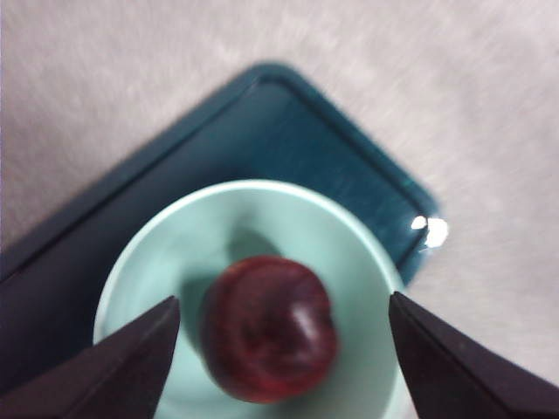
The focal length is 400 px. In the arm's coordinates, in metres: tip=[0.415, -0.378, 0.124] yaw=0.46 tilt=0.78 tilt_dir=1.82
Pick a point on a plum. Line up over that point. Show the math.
Plum: pixel (269, 328)
Going straight down, the gripper lands at: (269, 321)
Offset right in the picture ~ 0.000 m
Offset up in the picture ~ -0.002 m
Picture right, in the arm's axes = (cos(yaw), sin(yaw)) = (cos(0.46), sin(0.46)) = (0.896, 0.444)
Picture up, in the arm's axes = (-sin(yaw), cos(yaw)) = (-0.444, 0.896)
Move = offset right * picture right + offset up * picture up = 0.000 * (0.896, 0.444) + (-0.002) * (-0.444, 0.896) = (0.001, -0.002) m
New position = tip + move = (0.415, -0.378) + (0.001, -0.002) = (0.416, -0.380) m
Length of the move = sqrt(0.001**2 + (-0.002)**2) = 0.002 m
Lined up already (within 0.02 m)? 0.002 < 0.02, so yes
